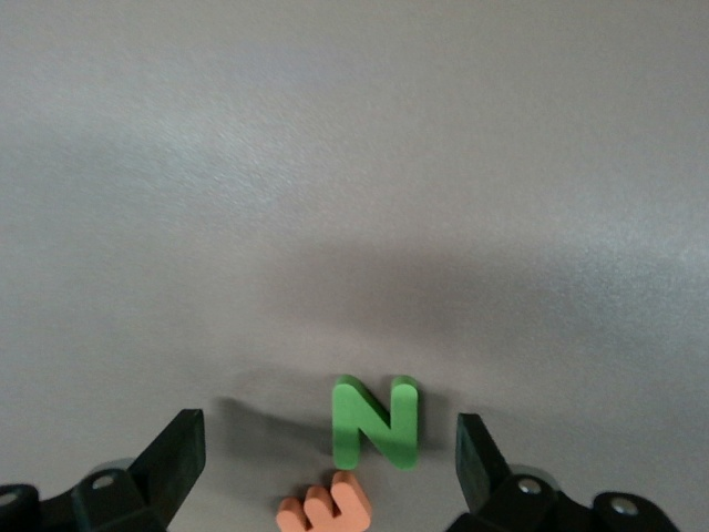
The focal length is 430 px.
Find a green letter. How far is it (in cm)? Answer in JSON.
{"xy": [358, 412], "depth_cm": 15.0}
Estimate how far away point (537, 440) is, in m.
0.16
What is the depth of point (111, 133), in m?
0.15
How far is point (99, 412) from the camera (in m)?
0.16
